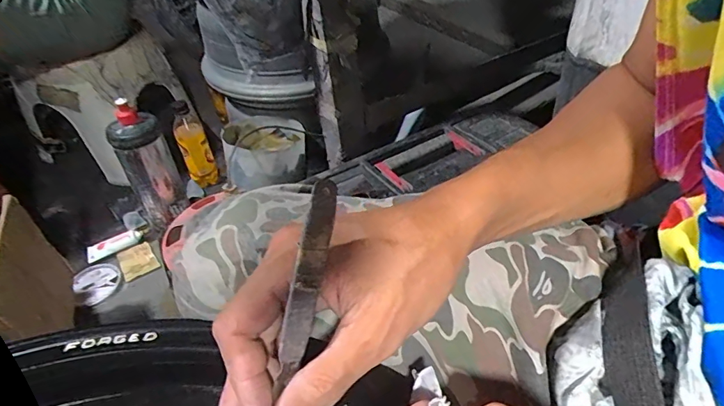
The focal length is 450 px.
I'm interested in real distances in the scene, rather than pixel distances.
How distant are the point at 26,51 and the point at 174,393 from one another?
723mm

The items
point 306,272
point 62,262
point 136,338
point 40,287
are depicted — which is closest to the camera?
point 306,272

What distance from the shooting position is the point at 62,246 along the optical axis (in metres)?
0.803

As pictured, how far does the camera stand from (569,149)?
27.4cm

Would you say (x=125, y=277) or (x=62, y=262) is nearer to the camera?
(x=62, y=262)

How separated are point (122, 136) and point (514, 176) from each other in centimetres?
62.8

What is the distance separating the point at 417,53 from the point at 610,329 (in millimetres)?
999

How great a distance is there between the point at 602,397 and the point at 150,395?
26.6cm

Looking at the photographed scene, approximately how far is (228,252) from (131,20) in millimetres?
754

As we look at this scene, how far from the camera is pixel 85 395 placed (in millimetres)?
273

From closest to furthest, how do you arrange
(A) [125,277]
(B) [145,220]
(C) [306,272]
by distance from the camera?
(C) [306,272] < (A) [125,277] < (B) [145,220]

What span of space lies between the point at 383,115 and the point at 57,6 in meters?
0.521

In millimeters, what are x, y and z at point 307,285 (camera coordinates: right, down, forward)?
(-24, 37, 203)

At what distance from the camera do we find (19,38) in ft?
2.332

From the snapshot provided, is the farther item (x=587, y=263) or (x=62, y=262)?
(x=62, y=262)

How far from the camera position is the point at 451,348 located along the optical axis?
0.915ft

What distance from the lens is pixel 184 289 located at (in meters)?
0.278

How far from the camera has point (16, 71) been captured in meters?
0.779

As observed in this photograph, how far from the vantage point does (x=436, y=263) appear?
21.7cm

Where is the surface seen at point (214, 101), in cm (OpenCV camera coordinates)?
(-35.6, -24.5, 109.2)

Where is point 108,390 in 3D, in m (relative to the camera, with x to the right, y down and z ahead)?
(-0.154, 0.114, 0.276)

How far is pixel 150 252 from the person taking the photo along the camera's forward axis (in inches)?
31.58

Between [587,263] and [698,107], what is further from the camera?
[587,263]
